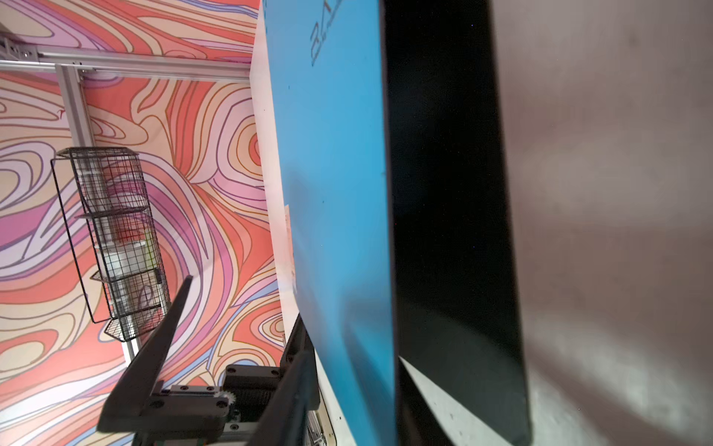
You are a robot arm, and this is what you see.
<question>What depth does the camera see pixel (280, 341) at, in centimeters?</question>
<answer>About 79.7 centimeters from the camera.</answer>
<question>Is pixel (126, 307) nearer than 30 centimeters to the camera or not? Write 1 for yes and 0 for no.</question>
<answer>0</answer>
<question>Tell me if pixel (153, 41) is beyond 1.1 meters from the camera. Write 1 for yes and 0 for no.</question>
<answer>0</answer>
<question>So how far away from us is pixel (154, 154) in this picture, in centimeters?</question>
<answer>Roughly 62.5 centimeters.</answer>
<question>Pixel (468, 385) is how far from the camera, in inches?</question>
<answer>Its depth is about 4.0 inches.</answer>
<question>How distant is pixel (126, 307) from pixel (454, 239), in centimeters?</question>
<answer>Around 78.1 centimeters, point to point.</answer>
